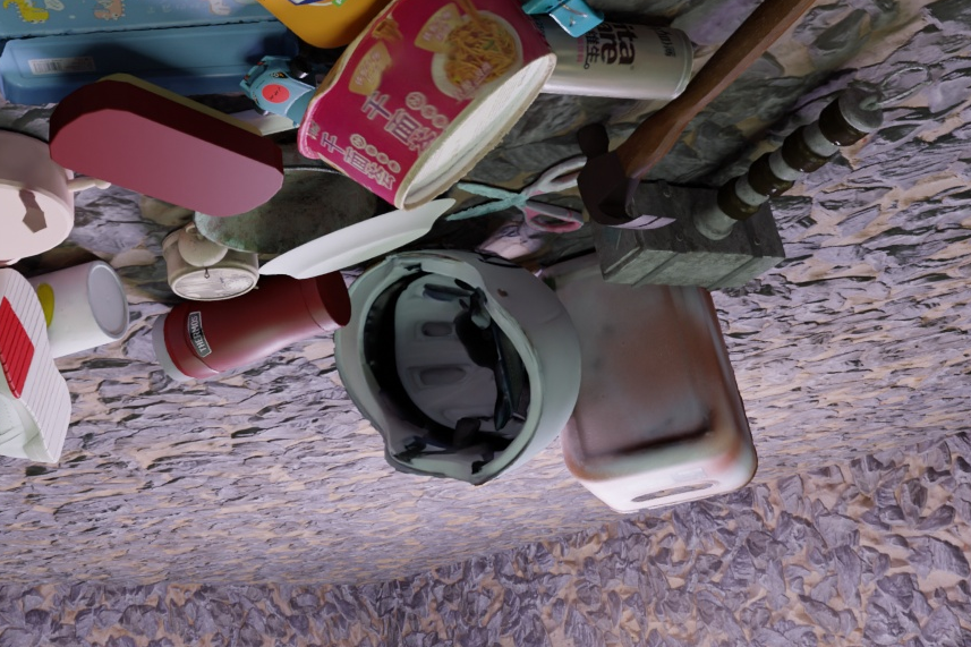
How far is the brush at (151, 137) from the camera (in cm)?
74.7
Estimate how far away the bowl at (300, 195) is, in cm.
88.8
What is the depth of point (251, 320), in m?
1.048
